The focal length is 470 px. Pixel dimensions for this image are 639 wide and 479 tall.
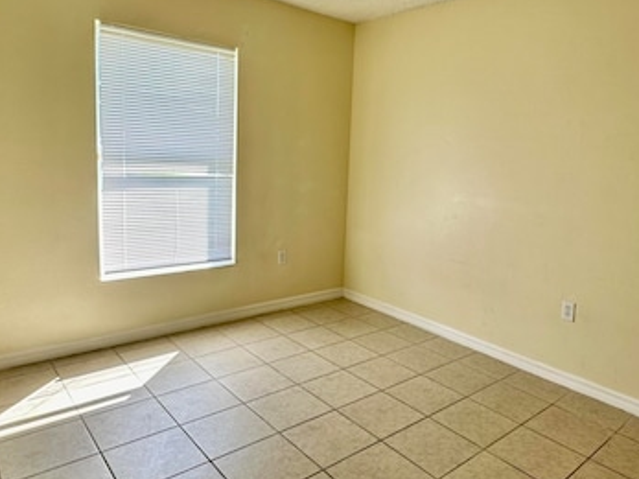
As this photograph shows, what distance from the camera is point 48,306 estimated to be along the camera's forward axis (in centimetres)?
310

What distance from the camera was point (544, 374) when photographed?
9.54ft

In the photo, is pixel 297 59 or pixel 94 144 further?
pixel 297 59

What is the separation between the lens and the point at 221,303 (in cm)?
382

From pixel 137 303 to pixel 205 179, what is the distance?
38.8 inches

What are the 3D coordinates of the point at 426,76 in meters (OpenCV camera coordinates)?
(0.83, -1.26, 3.48)

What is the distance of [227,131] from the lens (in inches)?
142

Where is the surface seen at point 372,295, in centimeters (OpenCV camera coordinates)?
(51, 49, 424)

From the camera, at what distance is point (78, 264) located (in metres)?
3.15

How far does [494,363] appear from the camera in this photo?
3.13 meters

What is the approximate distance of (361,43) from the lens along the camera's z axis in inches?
159

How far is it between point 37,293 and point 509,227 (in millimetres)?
2979

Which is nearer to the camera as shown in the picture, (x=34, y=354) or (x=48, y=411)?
(x=48, y=411)

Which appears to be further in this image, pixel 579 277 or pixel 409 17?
pixel 409 17

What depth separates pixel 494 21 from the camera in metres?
2.97

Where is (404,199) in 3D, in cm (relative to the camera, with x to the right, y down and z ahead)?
(72, -34, 380)

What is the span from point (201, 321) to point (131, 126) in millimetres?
1499

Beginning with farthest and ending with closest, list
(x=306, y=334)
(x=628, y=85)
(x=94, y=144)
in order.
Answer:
(x=306, y=334)
(x=94, y=144)
(x=628, y=85)

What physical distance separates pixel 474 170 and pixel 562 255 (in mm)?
842

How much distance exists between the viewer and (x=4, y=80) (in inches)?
108

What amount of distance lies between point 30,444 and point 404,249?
2665mm

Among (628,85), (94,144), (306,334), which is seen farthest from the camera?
(306,334)

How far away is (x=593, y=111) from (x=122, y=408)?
3.05 meters
